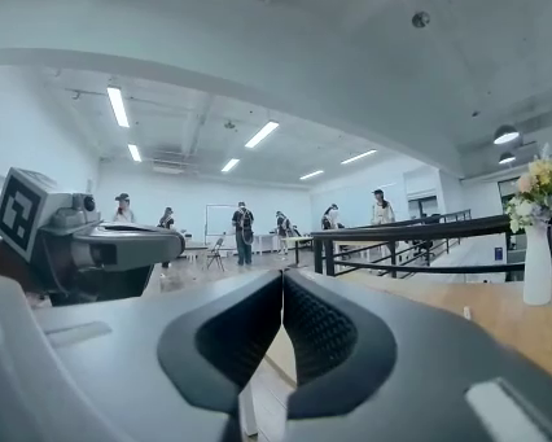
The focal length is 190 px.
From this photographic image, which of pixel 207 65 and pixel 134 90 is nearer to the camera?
pixel 207 65

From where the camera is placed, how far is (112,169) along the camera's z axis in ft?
16.11

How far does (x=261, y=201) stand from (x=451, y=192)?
5622 millimetres

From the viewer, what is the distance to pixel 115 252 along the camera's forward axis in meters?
0.15

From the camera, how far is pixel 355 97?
6.380ft

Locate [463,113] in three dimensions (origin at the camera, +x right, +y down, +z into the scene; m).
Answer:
(4.125, -2.098, 2.763)

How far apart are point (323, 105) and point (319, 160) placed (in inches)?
166.22

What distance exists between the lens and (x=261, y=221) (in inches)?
237.62

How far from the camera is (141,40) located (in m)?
0.90

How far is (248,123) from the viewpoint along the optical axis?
4235 mm

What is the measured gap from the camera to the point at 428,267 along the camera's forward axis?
925 millimetres

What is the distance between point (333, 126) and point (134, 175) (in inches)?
236.59

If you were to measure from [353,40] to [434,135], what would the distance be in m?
2.88

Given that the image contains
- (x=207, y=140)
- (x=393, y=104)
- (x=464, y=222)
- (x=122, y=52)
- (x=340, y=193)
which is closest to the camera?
(x=464, y=222)

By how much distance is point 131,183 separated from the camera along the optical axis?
5.20 meters

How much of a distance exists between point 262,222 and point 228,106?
137.98 inches

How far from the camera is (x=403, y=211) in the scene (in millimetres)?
4574

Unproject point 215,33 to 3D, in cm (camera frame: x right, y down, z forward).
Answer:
(-56.2, -158.4, 116.6)

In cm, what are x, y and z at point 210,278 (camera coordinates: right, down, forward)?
(-140.8, 126.6, 423.5)

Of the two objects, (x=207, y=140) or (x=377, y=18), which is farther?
(x=207, y=140)

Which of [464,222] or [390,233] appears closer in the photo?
[464,222]

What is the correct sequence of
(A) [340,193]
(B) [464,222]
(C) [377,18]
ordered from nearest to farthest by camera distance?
(B) [464,222], (C) [377,18], (A) [340,193]

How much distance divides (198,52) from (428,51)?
311.8 cm
